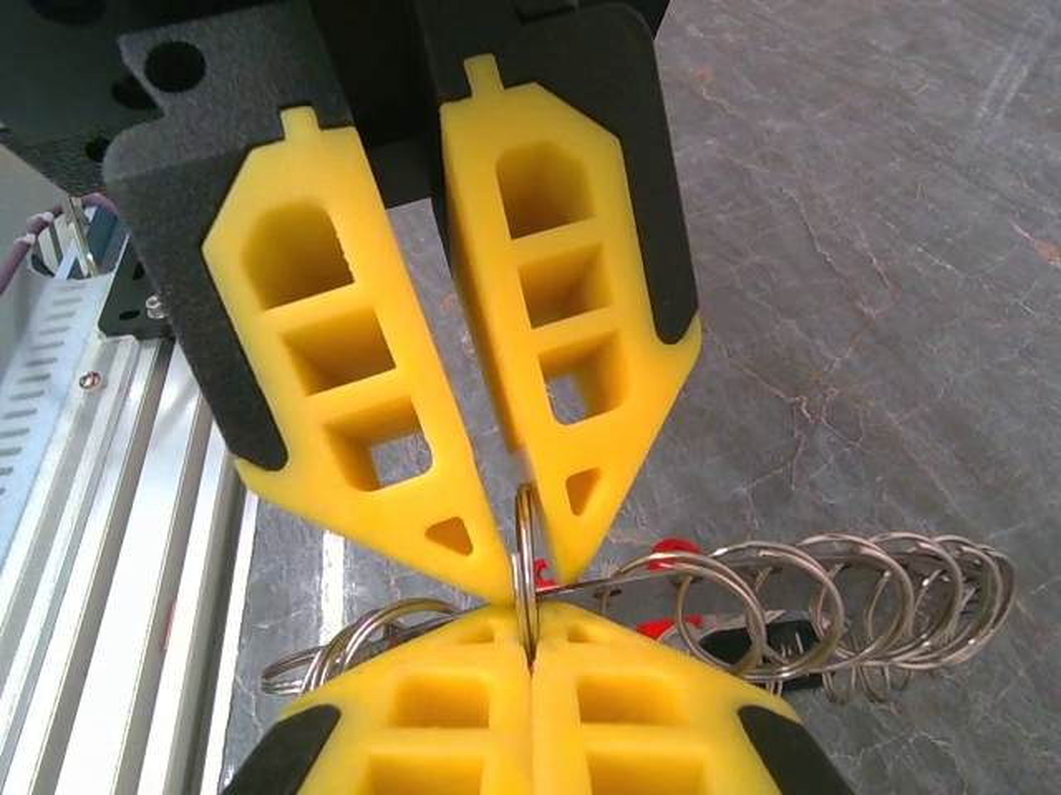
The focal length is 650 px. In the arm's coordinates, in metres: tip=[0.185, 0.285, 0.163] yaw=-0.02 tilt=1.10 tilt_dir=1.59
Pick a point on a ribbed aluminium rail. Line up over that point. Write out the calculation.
Ribbed aluminium rail: pixel (100, 497)
Going straight down, the gripper lands at: (539, 635)
Error right in the picture: about -0.209 m
Error up in the picture: about 0.108 m
Picture right, in the arm's axes = (cos(yaw), sin(yaw)) = (cos(-0.02), sin(-0.02)) = (1.000, -0.020)
Picture up, in the arm's axes = (-sin(yaw), cos(yaw)) = (0.020, 1.000)
Move = error right * picture right + error up * picture up = -0.209 * (1.000, -0.020) + 0.108 * (0.020, 1.000) = (-0.207, 0.112) m
New position = tip + move = (0.185, 0.285) + (-0.207, 0.112) = (-0.022, 0.397) m
Distance to move = sqrt((-0.207)^2 + 0.112^2) = 0.235 m
Lined up to begin with (within 0.02 m)? 0.235 >= 0.02, so no
